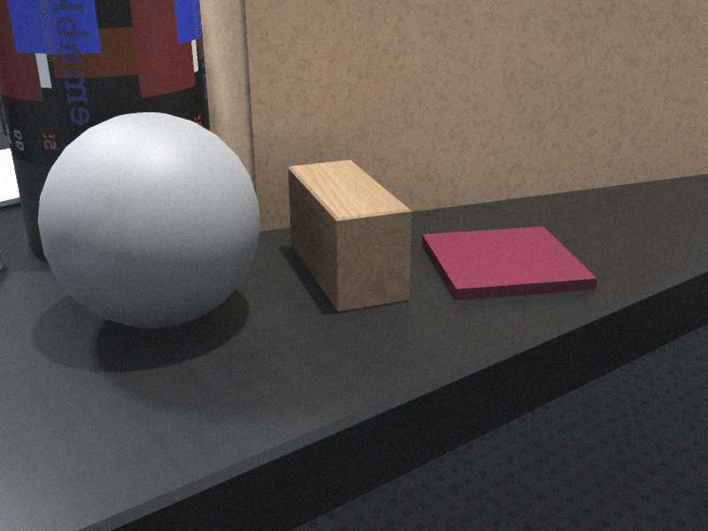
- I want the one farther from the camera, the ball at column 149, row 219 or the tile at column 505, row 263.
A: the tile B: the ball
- A
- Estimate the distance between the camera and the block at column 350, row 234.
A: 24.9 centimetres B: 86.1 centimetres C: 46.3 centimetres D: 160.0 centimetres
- A
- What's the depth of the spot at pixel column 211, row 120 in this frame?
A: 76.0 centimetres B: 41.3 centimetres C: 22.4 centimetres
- B
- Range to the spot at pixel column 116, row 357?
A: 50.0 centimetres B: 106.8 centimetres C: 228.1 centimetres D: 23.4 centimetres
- D
